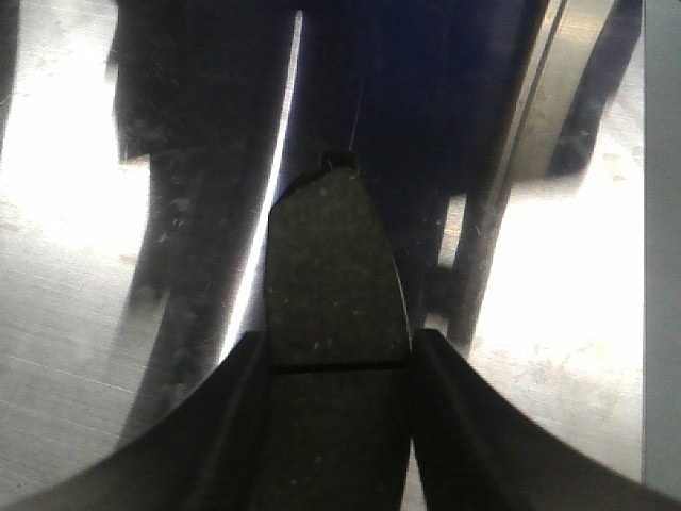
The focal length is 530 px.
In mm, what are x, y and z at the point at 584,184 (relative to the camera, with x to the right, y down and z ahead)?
(151, -33, 329)

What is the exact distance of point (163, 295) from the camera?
0.298 meters

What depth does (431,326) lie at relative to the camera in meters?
0.291

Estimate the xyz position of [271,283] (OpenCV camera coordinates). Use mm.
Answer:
(-17, 11, 130)

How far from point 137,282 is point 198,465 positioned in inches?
9.94

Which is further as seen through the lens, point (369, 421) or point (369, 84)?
point (369, 84)

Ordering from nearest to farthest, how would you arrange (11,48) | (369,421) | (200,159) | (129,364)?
(369,421)
(129,364)
(200,159)
(11,48)

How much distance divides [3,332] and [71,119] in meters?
0.149

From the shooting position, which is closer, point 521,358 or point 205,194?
point 521,358

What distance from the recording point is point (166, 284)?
301 mm

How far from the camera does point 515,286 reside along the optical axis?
300 millimetres

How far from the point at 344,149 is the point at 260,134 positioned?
5.7 cm

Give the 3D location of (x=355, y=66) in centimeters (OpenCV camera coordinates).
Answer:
(1.1, -12.3, 37.9)

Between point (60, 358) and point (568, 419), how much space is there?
0.870 ft

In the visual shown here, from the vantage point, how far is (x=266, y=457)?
117mm

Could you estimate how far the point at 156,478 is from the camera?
6.5 cm

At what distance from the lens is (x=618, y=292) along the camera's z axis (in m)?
0.298

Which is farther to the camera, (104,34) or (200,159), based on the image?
(104,34)

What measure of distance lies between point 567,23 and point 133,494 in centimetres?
42.7

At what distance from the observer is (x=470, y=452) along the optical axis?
0.078m

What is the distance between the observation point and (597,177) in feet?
1.089

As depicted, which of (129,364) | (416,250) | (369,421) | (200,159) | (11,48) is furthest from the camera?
(11,48)

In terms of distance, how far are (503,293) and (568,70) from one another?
0.178 m
